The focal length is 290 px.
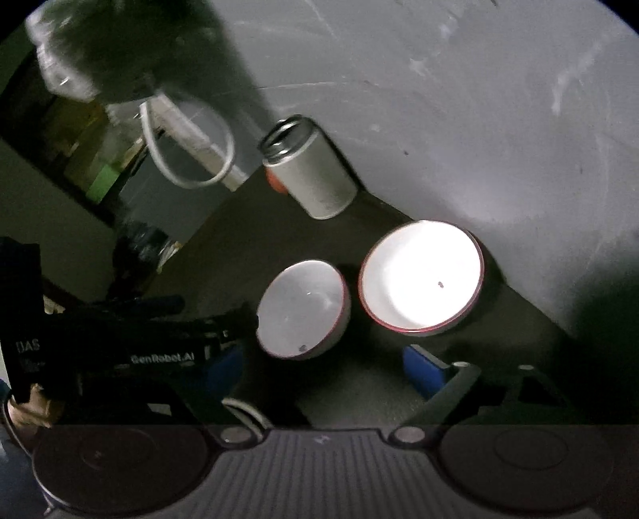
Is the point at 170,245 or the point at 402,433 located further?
the point at 170,245

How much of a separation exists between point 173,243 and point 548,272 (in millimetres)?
1725

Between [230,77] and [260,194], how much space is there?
0.625ft

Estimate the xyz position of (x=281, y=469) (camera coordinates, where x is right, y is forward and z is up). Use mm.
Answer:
(-8, 44, -35)

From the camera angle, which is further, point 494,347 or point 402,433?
point 494,347

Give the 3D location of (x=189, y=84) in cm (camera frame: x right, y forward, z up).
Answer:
(-27.0, 45.7, 37.8)

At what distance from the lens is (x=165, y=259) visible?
1.527 m

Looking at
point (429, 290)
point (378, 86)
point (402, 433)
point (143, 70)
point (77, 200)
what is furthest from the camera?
point (77, 200)

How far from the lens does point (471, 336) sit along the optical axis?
0.177 m

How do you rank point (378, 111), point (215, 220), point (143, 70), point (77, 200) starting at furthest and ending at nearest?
point (77, 200) > point (215, 220) > point (143, 70) > point (378, 111)

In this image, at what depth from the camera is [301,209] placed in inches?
14.02

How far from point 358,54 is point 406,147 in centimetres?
6.5

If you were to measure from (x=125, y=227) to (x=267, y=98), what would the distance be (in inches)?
66.81

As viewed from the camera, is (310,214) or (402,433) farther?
(310,214)

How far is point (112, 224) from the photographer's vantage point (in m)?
1.593

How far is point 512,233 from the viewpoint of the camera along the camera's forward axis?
0.434ft

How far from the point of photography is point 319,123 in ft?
0.810

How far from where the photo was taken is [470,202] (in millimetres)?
149

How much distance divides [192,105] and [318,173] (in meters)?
0.516

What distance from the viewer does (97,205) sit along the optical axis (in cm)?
147.7

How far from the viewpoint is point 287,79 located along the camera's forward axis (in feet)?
0.681

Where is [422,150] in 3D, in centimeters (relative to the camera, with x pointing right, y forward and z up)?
(5.4, 14.8, 6.9)

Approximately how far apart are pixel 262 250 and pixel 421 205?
0.210m
